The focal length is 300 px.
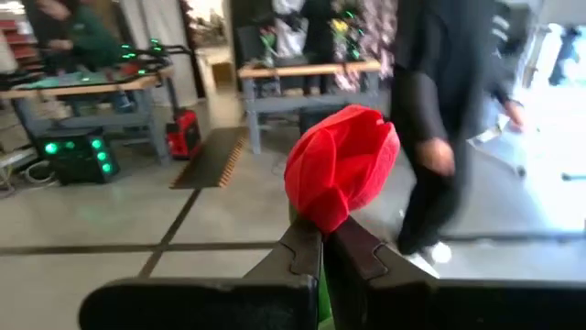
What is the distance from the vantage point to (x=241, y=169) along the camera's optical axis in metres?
2.74

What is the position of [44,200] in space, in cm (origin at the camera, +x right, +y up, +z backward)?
(-215.0, -27.9, -250.9)

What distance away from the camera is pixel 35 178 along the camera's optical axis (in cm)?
274.1

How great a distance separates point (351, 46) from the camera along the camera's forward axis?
2.86 metres

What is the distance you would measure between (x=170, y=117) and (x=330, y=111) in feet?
5.20

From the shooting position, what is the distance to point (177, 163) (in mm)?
2927

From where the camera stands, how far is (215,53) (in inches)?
195.17

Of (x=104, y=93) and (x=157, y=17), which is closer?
(x=104, y=93)

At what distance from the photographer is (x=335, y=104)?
107.07 inches

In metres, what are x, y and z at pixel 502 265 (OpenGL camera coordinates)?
(1.049, -0.496, -1.491)

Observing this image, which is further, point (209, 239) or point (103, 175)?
point (103, 175)

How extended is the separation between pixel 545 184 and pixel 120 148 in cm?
391.6

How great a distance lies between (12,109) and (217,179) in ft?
6.46

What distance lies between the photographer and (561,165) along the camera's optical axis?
231.4 cm

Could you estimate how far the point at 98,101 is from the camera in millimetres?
2669

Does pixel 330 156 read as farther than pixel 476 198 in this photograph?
No

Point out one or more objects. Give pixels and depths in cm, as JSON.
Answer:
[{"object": "red flower", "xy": [341, 167], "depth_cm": 9.0}]

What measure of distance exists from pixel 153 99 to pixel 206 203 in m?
1.22
